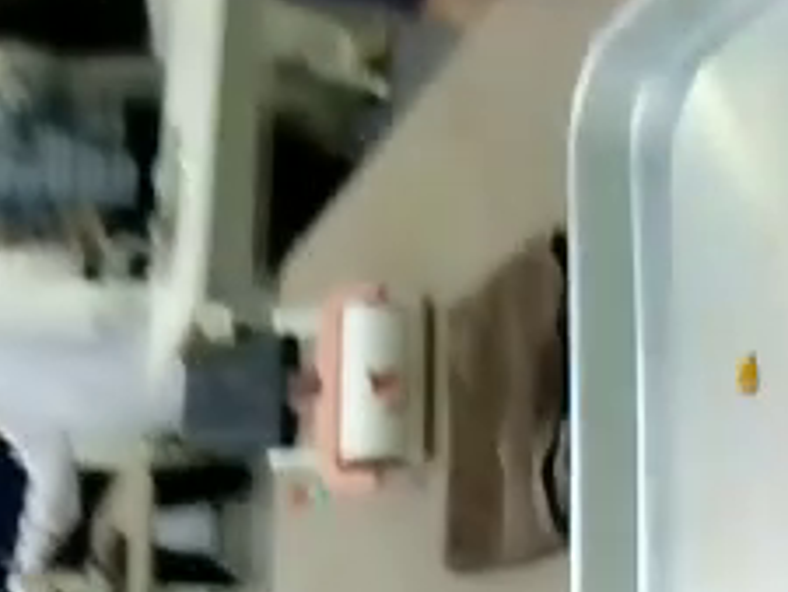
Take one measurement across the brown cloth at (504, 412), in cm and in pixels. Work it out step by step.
Physical size ≈ 16.6 cm
Endpoints: (504, 260), (504, 565)
Apparent size = 565 - 260 = 305 px
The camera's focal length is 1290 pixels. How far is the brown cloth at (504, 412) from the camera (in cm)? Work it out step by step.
Distance = focal length * physical size / apparent size = 1290 * 16.6 / 305 = 70.2 cm
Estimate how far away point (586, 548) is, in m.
0.540
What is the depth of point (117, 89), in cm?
425.8
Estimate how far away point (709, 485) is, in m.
0.489
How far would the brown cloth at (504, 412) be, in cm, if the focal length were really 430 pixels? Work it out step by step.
Distance = focal length * physical size / apparent size = 430 * 16.6 / 305 = 23.4 cm
